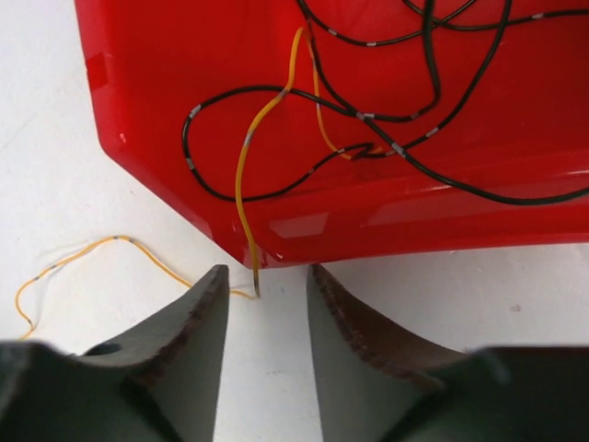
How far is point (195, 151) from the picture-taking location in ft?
0.33

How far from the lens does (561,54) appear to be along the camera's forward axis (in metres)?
0.11

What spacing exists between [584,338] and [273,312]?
10.5 centimetres

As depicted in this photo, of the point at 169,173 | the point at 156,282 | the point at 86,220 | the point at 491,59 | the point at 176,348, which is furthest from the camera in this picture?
the point at 86,220

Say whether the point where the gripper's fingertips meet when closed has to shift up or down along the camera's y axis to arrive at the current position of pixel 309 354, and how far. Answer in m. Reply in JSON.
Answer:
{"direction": "down", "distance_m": 0.035}

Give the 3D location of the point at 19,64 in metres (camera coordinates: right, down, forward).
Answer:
(-0.168, -0.095, 0.232)

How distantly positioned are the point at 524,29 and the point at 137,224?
17.7 cm

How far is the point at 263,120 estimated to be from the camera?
0.12 meters

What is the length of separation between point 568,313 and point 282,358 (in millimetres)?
103

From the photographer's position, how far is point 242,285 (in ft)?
0.57

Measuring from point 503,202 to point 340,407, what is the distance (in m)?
0.05

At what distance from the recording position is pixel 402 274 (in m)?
0.14

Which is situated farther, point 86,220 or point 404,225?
point 86,220

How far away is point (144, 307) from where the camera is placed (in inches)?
8.01

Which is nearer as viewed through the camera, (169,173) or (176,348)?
(176,348)

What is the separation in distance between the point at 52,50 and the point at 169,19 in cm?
16.5

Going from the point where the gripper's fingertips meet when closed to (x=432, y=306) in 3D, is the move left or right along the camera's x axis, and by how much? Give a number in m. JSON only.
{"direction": "right", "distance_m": 0.057}

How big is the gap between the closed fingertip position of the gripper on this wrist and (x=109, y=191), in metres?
0.11

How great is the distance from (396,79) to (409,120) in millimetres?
14

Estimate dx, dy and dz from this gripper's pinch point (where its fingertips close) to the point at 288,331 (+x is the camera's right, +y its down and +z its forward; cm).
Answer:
(0.7, 2.7, 1.7)

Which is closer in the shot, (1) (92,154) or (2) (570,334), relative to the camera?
(2) (570,334)

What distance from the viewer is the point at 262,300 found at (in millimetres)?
169

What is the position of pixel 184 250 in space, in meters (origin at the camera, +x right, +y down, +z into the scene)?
(-0.053, 0.014, 0.187)

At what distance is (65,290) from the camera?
0.769 feet

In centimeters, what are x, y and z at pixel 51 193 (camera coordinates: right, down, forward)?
(-14.7, -1.6, 23.1)

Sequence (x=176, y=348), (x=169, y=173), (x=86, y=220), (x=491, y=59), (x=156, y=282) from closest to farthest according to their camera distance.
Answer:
(x=176, y=348) → (x=169, y=173) → (x=491, y=59) → (x=156, y=282) → (x=86, y=220)

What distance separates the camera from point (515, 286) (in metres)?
0.13
